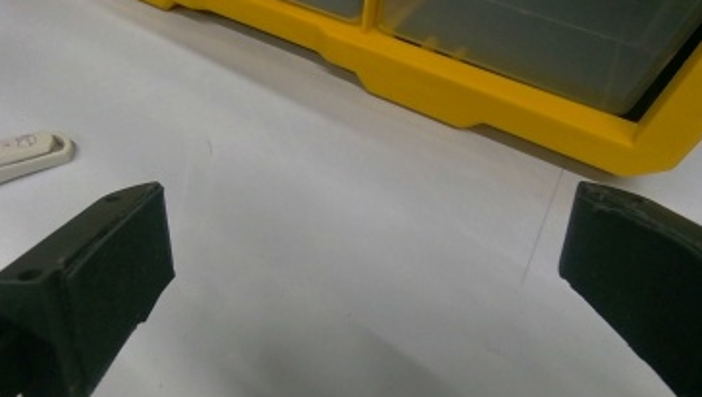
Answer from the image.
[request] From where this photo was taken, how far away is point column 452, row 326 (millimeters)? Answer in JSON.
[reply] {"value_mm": 136}
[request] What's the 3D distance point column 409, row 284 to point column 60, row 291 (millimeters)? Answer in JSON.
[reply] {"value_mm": 107}
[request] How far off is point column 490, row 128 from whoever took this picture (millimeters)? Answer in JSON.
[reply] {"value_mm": 198}
